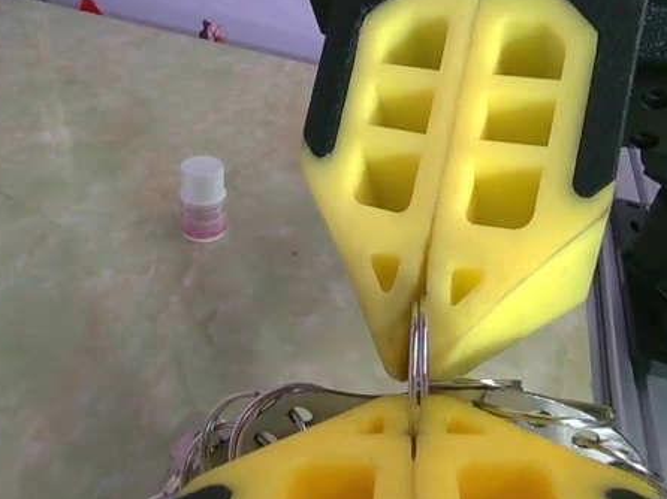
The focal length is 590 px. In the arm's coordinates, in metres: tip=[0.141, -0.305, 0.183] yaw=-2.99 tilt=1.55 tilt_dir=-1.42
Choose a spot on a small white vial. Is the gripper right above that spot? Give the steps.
Small white vial: pixel (202, 199)
Spot straight below the gripper: (415, 389)
Error right in the image ≈ -0.119 m
Error up in the image ≈ 0.249 m
Image right, in the arm's axes = (cos(yaw), sin(yaw)) = (cos(-2.99), sin(-2.99)) = (-0.989, -0.151)
Image up, in the arm's axes = (-sin(yaw), cos(yaw)) = (0.151, -0.989)
Move = error right · image right + error up · image up = -0.119 · (-0.989, -0.151) + 0.249 · (0.151, -0.989) = (0.155, -0.228) m
New position = tip + move = (0.141, -0.305) + (0.155, -0.228) = (0.296, -0.533) m
Distance to move = √(0.155² + (-0.228)²) = 0.276 m
Lined up (within 0.02 m)? 0.276 ≥ 0.02, so no
